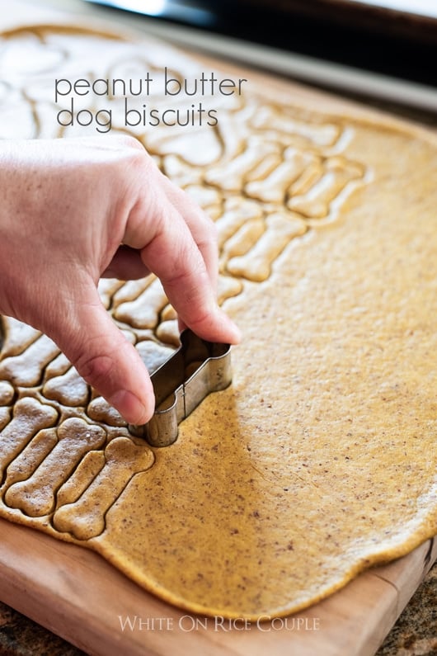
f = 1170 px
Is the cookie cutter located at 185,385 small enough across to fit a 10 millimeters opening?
No.
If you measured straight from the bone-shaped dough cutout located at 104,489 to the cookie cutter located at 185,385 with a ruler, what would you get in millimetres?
Around 57 millimeters.
